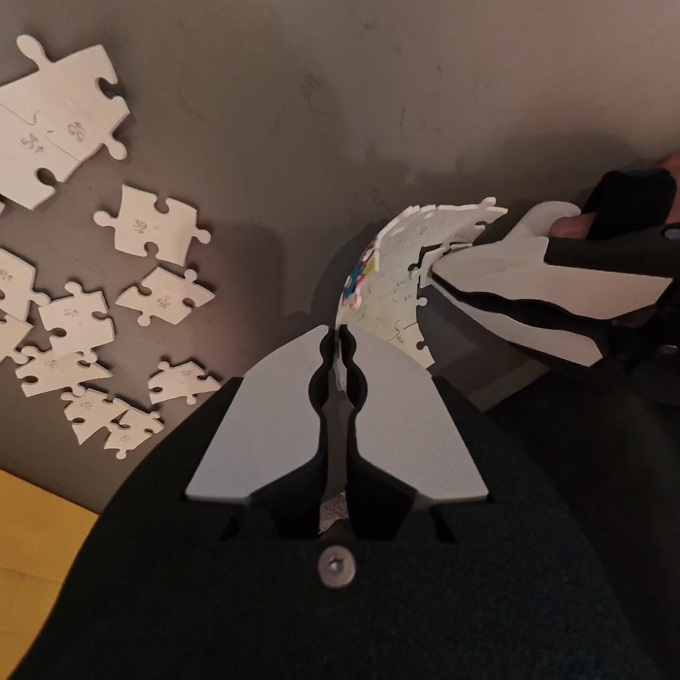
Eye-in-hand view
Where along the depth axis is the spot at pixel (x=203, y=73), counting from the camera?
Maybe 11.3 centimetres.
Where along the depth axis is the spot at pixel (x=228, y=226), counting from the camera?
Maybe 14.3 centimetres.
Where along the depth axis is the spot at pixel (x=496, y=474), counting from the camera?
Maybe 6.6 centimetres.
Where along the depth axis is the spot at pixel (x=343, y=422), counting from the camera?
Maybe 24.6 centimetres.
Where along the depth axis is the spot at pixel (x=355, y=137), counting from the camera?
Maybe 13.6 centimetres.
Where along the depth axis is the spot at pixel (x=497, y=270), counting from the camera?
Maybe 14.3 centimetres.
